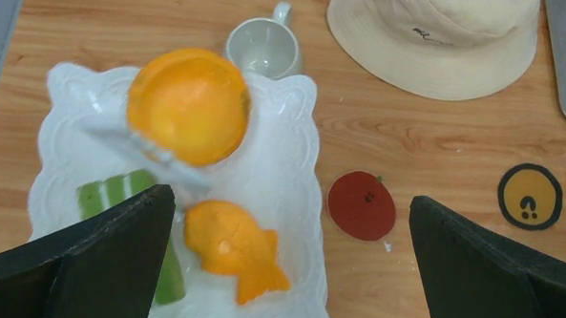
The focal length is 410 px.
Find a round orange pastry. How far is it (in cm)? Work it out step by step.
Pixel: (188, 92)
Edges: (140, 71), (244, 135)
Span in pixels = √((244 - 140)² + (135 - 71)²) = 122 px
True span ≈ 6.1 cm
Depth = focal length · true span / span in pixels = 410 · 6.1 / 122 = 20.5 cm
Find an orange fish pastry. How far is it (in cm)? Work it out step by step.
Pixel: (227, 240)
Edges: (194, 206), (281, 290)
Span in pixels = √((281 - 194)² + (290 - 206)²) = 121 px
True span ≈ 6.1 cm
Depth = focal length · true span / span in pixels = 410 · 6.1 / 121 = 20.7 cm
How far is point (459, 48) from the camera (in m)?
0.52
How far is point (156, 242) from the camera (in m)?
0.13
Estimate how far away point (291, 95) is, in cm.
23.7
